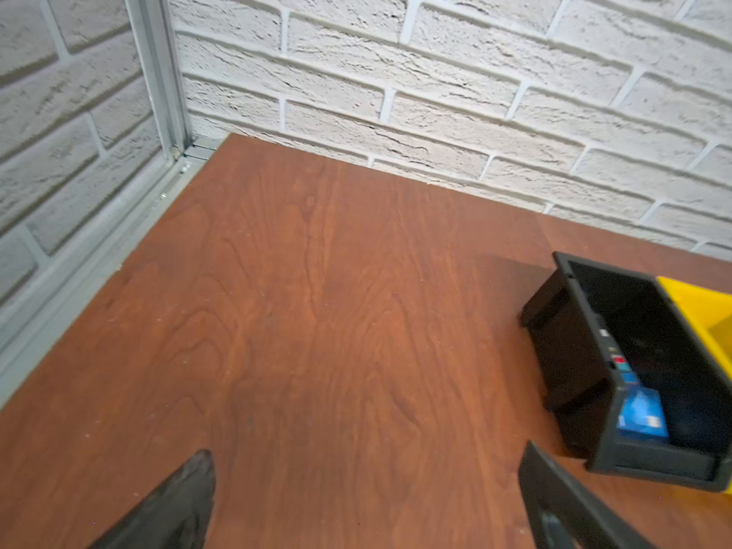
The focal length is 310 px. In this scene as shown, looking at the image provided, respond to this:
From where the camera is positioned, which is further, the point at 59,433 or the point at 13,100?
the point at 13,100

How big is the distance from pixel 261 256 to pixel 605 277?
37.5 centimetres

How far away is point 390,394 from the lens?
26.8 centimetres

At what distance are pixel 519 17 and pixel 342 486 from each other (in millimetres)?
526

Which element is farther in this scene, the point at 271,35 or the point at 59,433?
the point at 271,35

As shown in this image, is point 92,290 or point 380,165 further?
point 380,165

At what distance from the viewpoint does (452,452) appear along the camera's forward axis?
0.246 m

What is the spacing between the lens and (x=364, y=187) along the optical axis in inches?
18.77

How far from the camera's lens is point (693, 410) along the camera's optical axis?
0.268 metres

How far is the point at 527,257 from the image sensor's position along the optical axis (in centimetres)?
44.9

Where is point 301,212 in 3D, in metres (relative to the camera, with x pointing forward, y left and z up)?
(0.405, 0.084, 0.075)

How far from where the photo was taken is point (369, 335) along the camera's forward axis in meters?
0.304

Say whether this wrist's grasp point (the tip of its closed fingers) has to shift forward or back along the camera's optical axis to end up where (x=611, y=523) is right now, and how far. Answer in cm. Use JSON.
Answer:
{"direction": "back", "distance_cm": 3.2}

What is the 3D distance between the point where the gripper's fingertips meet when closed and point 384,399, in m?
0.178

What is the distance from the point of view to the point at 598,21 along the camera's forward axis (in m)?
0.403

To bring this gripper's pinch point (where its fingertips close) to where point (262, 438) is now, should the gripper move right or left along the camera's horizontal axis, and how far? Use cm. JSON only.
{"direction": "left", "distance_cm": 7.9}

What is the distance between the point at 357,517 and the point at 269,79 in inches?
19.79

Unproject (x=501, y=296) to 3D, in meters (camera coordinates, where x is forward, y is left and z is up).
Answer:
(0.379, -0.169, -0.026)

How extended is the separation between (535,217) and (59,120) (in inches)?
25.04

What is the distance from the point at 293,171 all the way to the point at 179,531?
443 millimetres

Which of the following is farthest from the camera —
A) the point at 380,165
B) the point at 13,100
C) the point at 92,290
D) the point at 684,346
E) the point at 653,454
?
the point at 380,165

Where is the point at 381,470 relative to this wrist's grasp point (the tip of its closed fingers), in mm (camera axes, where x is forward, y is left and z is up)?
(134, -10, -86)

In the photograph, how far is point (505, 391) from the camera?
292 mm

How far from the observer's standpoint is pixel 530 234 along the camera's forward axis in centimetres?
49.6

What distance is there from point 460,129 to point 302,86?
0.248 meters

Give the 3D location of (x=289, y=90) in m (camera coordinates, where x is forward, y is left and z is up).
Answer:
(0.458, 0.112, 0.253)

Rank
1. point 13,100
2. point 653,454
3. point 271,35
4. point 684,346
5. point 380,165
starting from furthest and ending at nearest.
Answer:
1. point 380,165
2. point 271,35
3. point 684,346
4. point 13,100
5. point 653,454
